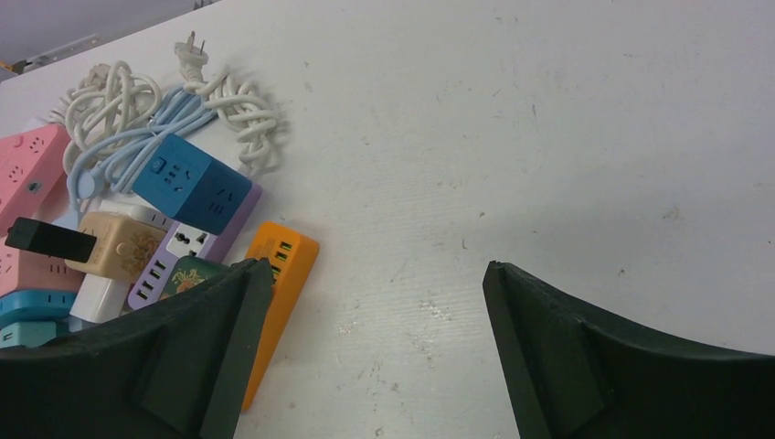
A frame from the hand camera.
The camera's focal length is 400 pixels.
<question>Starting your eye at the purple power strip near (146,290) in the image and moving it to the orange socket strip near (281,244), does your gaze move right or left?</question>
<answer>right</answer>
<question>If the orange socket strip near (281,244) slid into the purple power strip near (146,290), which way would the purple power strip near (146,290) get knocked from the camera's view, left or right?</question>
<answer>left</answer>
